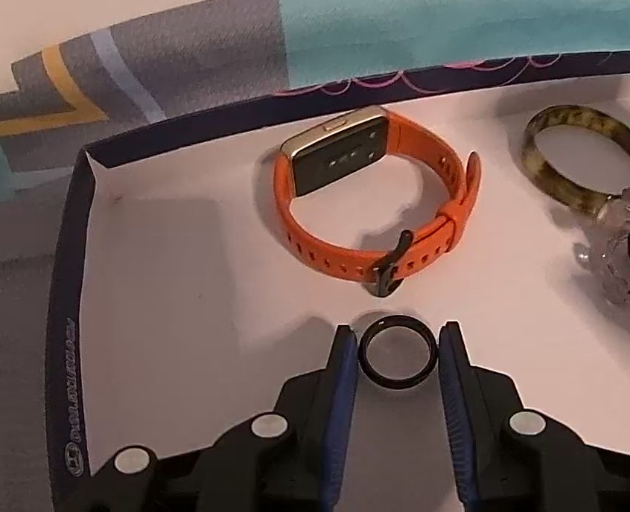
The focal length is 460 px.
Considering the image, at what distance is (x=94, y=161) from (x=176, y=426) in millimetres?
102

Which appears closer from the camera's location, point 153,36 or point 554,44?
point 153,36

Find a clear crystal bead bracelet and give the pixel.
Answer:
[611, 256]

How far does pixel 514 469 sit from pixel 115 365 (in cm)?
12.1

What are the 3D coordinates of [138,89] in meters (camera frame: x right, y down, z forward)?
(-0.091, -0.080, 0.207)

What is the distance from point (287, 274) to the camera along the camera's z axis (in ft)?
0.496

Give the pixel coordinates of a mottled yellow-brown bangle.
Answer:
(533, 159)

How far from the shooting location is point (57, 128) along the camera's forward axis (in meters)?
0.211

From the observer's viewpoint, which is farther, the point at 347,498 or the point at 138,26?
the point at 138,26

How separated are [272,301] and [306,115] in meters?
0.072

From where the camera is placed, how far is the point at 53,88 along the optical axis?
0.629ft

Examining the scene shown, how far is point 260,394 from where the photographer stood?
0.130m

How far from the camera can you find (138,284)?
15.5cm

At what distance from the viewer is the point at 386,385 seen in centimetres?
12.3

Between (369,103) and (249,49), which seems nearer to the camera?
(369,103)

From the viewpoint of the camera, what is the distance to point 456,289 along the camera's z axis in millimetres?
142

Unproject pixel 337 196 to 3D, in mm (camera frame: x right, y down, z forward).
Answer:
(8, -22, 168)

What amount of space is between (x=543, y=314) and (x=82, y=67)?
0.226 metres

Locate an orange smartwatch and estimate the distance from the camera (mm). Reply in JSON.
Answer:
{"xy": [377, 204], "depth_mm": 164}

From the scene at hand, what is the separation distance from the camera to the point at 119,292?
0.504 ft

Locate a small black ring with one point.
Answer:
[397, 349]
